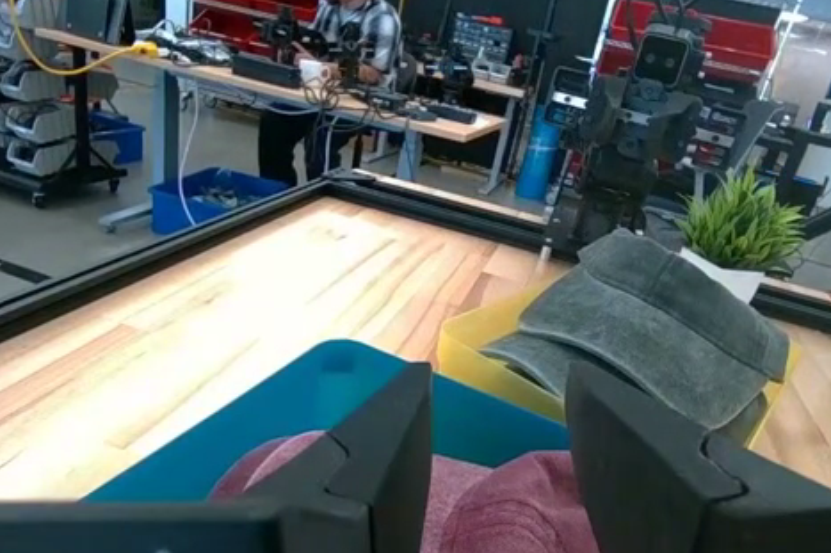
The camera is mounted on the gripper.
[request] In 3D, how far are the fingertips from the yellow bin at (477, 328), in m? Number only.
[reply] 0.305
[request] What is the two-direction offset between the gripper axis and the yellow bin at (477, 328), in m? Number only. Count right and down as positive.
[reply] [0.009, 0.109]
